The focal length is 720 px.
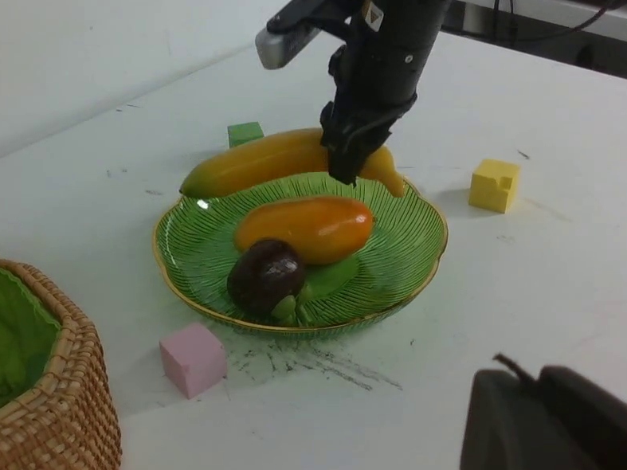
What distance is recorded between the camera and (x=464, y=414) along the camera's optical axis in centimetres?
50.0

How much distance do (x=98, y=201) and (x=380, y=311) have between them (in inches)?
12.86

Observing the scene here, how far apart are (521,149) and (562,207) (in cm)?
11.0

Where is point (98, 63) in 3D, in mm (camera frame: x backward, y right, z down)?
(-842, -257, -206)

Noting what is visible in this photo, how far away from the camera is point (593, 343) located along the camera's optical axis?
0.553m

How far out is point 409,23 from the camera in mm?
478

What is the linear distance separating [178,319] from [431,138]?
14.75 inches

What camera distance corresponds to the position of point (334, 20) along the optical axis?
0.537 m

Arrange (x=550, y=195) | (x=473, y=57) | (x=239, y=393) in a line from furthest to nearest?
(x=473, y=57), (x=550, y=195), (x=239, y=393)

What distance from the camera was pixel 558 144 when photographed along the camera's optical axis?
79.1cm

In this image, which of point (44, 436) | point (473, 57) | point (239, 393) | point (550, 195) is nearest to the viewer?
point (44, 436)

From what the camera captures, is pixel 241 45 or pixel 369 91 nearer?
pixel 369 91

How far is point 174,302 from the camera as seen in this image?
1.932ft

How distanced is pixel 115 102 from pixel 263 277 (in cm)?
45.3

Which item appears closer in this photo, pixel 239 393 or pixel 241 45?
pixel 239 393

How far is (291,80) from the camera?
3.097 ft

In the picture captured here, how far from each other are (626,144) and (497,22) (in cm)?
53.3

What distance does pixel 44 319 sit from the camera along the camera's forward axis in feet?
1.345

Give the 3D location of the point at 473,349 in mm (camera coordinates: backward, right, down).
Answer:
(-548, 118, 85)

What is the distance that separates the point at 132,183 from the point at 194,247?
153 mm

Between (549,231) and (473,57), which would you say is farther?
(473,57)

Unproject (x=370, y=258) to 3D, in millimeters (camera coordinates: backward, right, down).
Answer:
(-619, 48, 20)

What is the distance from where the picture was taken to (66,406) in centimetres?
36.5
